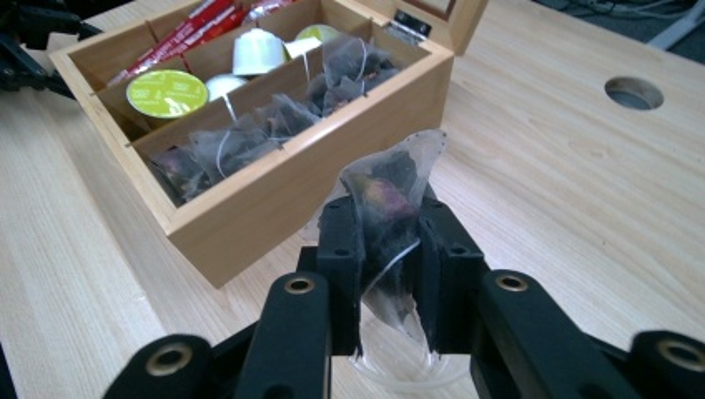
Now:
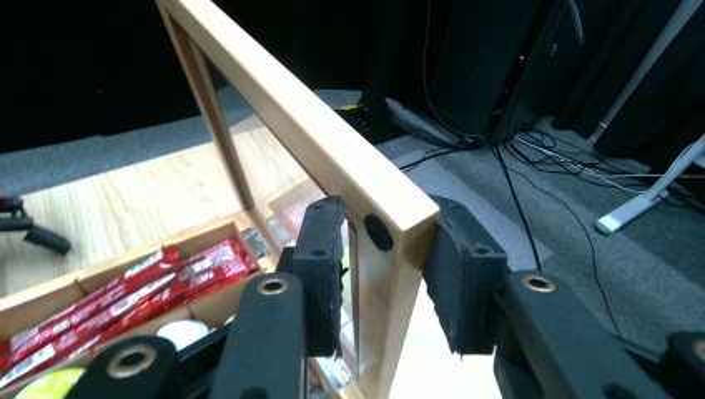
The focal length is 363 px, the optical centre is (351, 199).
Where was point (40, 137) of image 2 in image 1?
hidden
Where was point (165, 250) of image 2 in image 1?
out of view
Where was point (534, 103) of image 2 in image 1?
out of view
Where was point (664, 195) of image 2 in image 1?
out of view
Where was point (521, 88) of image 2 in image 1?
out of view
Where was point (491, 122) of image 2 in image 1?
out of view
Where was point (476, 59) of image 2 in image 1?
out of view
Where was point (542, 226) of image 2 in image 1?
hidden
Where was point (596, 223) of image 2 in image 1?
hidden
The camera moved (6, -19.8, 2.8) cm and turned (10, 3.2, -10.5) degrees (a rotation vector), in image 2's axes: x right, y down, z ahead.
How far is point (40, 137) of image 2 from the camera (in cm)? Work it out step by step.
Match in image 1: hidden, so can't triangulate
Depth ≈ 111.8 cm
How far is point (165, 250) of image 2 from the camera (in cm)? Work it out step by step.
Match in image 1: out of view, so can't triangulate
Depth ≈ 32.7 cm
